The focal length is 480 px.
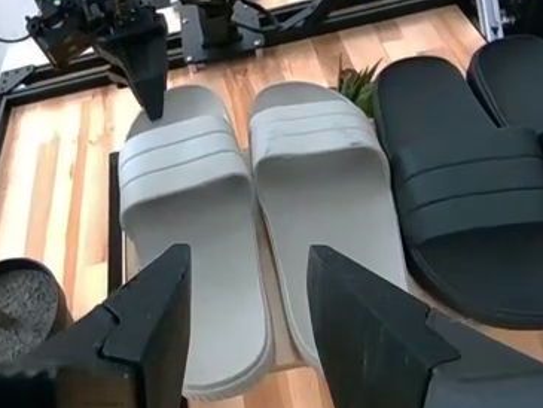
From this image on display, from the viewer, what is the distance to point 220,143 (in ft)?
1.193

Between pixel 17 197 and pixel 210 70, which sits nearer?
pixel 17 197

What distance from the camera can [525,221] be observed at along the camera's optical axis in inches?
12.22

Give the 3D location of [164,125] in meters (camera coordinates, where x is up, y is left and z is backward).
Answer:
(0.065, 0.090, -0.393)

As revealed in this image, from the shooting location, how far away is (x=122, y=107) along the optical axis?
0.725 m

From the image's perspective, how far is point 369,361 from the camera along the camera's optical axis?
77 millimetres

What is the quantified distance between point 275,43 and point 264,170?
0.470 m

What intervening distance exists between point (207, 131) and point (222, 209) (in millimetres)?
71

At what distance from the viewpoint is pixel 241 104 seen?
0.691 m

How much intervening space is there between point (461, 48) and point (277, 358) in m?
0.563

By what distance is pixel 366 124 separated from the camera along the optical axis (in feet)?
1.216

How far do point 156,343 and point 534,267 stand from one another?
12.06 inches

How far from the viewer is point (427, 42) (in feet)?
2.361

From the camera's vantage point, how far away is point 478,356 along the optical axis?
64 mm

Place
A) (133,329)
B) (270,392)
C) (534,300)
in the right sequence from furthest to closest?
(270,392)
(534,300)
(133,329)

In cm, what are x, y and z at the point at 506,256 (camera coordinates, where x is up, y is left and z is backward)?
(-3.2, -14.3, -31.6)

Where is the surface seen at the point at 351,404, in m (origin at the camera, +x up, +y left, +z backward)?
(-0.034, -0.013, -0.085)

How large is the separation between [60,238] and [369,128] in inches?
16.62

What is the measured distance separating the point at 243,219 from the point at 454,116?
0.177 m

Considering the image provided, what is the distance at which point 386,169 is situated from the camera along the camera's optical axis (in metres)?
0.347

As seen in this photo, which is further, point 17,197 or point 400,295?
point 17,197

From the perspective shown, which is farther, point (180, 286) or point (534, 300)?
point (534, 300)

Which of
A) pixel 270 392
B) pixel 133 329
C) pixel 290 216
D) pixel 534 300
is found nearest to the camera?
pixel 133 329
